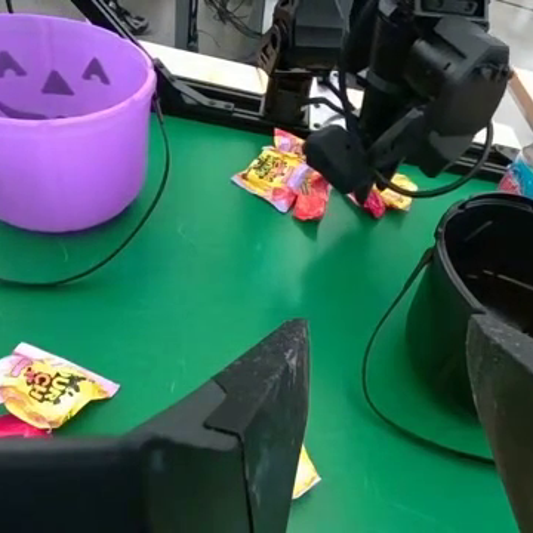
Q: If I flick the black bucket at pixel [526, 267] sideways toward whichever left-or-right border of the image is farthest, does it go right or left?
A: Left.
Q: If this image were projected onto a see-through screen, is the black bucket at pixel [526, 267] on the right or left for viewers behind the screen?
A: Left.
